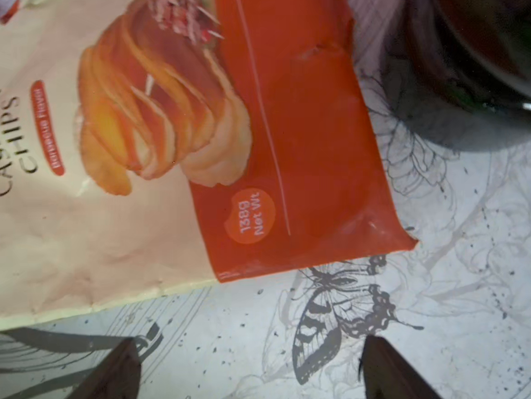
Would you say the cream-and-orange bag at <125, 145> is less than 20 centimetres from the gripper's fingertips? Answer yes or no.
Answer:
yes
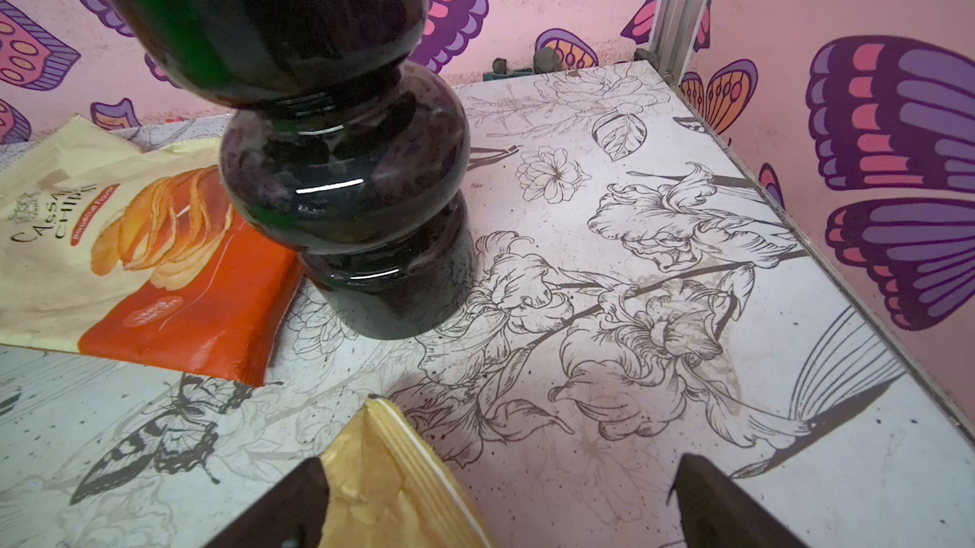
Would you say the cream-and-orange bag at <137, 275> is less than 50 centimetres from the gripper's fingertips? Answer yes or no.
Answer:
yes
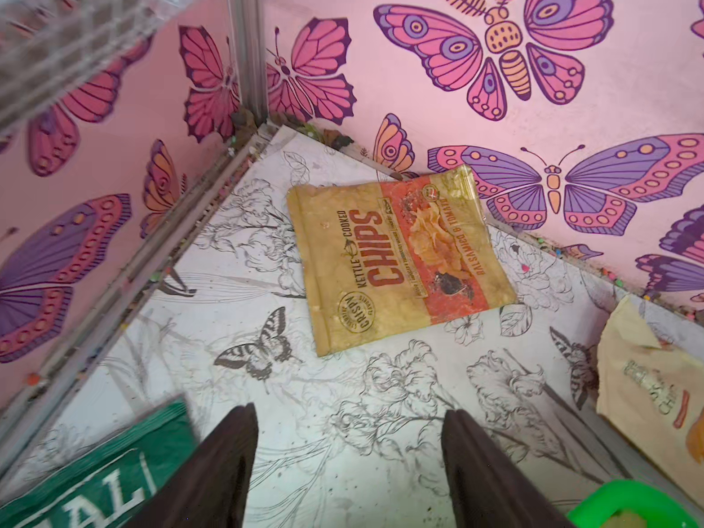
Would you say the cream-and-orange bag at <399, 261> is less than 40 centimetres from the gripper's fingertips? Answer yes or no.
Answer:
yes
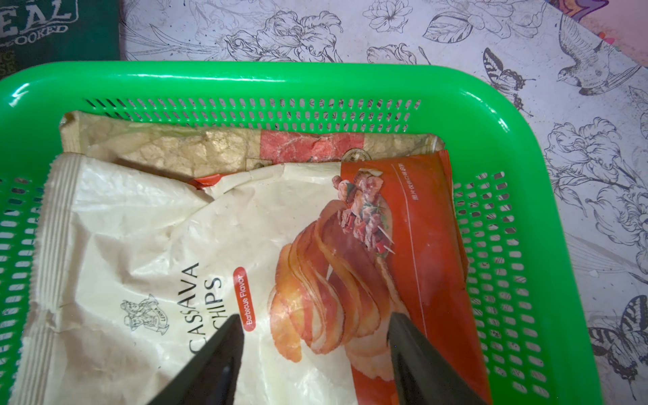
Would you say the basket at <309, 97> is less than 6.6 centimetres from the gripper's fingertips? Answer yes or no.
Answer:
no
